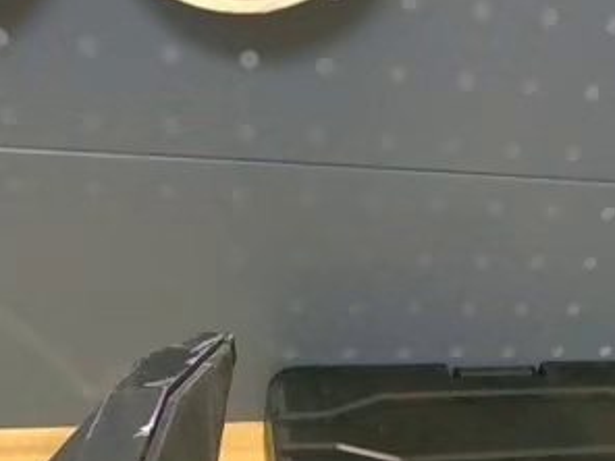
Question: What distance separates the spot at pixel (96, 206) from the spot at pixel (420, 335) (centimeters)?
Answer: 14.3 centimetres

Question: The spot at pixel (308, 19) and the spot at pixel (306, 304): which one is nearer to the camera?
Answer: the spot at pixel (308, 19)

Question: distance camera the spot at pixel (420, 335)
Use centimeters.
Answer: 35.3 centimetres

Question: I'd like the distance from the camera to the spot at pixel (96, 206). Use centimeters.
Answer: 30.3 centimetres

